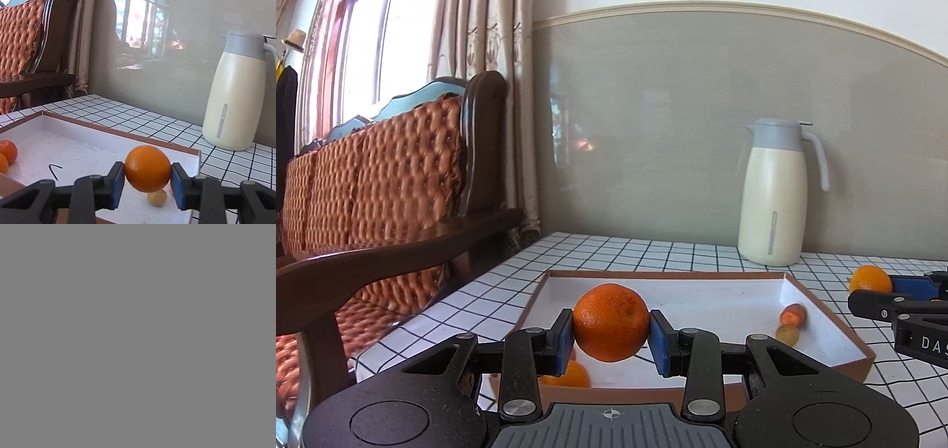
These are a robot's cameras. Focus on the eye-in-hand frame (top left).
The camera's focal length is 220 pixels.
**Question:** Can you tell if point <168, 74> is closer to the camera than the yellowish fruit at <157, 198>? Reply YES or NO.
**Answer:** NO

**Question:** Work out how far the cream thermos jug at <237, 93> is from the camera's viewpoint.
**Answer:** 45 centimeters

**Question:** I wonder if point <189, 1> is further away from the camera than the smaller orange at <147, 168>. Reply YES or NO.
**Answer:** YES

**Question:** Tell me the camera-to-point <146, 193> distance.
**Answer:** 31 centimeters

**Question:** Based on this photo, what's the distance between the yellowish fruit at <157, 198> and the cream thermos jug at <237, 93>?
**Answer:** 30 centimeters

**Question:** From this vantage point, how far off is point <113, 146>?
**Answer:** 42 centimeters

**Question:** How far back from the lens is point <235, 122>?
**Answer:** 46 centimeters

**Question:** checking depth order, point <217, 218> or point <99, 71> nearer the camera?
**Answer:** point <217, 218>

